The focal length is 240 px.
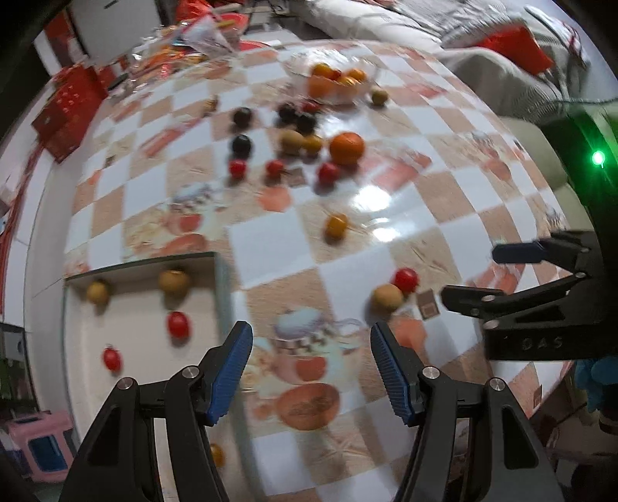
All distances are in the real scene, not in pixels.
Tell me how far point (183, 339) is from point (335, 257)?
152mm

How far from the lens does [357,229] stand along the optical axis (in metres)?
0.216

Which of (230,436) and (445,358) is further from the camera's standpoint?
(445,358)

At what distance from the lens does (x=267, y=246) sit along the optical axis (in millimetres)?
210

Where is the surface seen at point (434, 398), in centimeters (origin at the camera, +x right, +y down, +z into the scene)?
(4.0, 4.4, 6.1)

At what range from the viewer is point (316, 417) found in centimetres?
16.5

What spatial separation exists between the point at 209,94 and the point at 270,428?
1.479 ft

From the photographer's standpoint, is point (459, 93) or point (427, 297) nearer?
point (427, 297)

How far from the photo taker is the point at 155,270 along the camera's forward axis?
0.592 feet

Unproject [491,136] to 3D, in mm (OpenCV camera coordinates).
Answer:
(310, -218, 278)

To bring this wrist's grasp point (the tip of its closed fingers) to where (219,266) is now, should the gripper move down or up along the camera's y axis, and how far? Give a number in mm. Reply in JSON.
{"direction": "up", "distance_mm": 32}

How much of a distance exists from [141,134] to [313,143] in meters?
0.284

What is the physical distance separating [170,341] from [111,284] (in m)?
0.100

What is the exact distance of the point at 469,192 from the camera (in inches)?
9.31

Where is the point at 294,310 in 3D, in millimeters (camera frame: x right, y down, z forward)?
(-14, 38, 193)

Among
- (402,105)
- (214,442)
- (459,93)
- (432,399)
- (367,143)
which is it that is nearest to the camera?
(432,399)

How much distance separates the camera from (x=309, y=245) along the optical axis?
211 millimetres

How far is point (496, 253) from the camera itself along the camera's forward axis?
17.1 centimetres

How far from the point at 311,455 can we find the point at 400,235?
8.49 inches

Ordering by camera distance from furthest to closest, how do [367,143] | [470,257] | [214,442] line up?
[367,143] > [470,257] > [214,442]

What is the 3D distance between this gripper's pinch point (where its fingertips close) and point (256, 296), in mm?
80

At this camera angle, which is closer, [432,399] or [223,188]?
[432,399]

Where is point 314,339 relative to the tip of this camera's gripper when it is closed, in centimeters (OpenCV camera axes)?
(0.3, 2.7, 5.6)

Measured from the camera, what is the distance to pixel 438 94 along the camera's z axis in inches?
12.07

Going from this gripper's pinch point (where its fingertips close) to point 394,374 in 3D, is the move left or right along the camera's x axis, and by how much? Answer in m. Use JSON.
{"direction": "right", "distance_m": 0.032}

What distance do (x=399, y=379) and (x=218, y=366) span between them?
2.69 inches

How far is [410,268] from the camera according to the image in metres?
0.205
